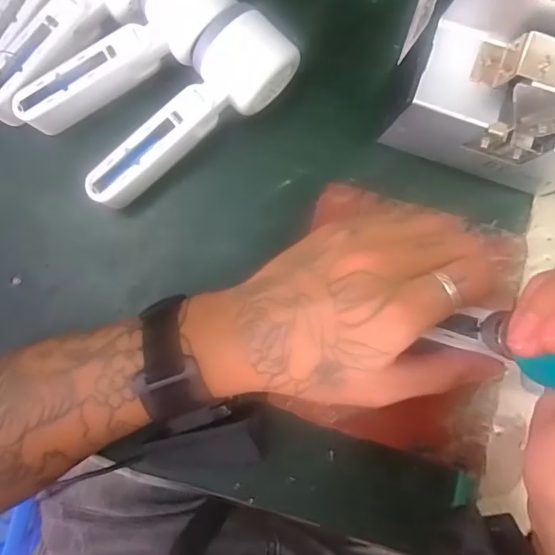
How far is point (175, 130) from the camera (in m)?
0.297
